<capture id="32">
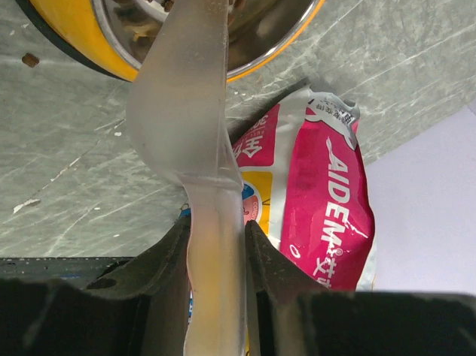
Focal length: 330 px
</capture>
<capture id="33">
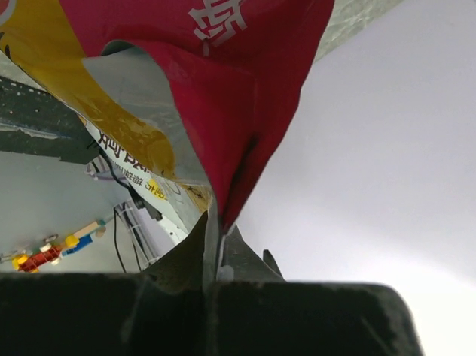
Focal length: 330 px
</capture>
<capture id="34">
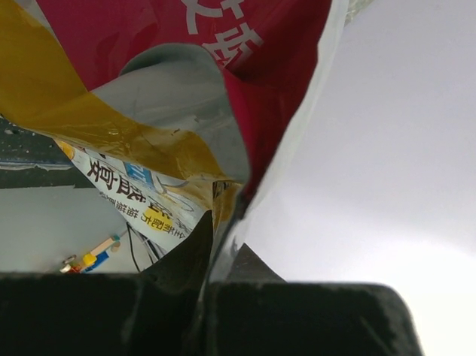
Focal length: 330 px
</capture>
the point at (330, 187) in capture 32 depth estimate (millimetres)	307
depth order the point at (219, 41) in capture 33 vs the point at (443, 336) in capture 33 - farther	point at (443, 336) in capture 33
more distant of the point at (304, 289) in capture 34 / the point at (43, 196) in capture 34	point at (43, 196) in capture 34
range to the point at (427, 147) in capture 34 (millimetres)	766
